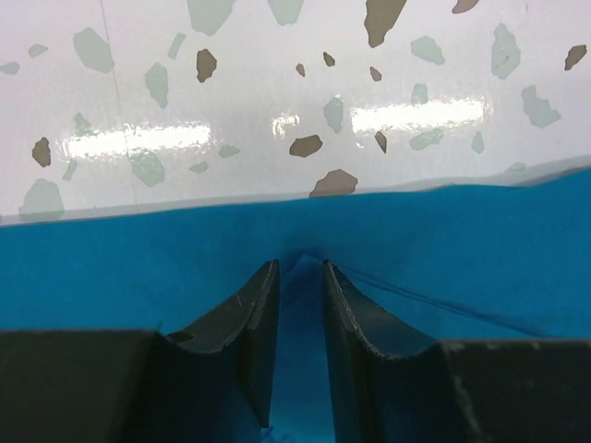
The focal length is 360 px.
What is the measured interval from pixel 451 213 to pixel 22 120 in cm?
18.8

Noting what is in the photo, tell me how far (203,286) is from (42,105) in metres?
0.103

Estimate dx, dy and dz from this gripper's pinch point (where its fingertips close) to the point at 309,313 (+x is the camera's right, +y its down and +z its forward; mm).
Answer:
(4, 19, 7)

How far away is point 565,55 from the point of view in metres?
0.141

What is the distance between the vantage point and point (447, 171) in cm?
15.3

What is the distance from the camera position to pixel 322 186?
15.6cm

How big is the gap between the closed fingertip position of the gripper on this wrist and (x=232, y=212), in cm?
3.8

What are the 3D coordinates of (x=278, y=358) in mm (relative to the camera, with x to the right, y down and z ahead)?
(-11, 58, 159)

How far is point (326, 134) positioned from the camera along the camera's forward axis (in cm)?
15.1

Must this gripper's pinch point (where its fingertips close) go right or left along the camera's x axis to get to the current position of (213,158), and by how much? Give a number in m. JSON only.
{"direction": "left", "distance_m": 0.037}

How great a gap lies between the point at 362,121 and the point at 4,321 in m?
0.189

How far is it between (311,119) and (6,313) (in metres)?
0.167

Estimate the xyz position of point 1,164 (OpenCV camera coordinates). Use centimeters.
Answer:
(-13.4, -2.8, 15.9)

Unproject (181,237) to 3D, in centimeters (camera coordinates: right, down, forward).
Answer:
(-5.3, 0.5, 15.8)

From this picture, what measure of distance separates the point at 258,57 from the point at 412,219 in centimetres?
9.2

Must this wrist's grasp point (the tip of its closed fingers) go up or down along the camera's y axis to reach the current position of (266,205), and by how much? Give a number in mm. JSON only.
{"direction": "up", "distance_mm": 27}

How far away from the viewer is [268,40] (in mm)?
144

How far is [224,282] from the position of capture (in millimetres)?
160

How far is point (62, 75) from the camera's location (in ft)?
0.492

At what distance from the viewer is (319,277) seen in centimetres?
15.5

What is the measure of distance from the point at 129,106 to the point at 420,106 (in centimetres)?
12.1

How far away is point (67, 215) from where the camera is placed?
163 mm
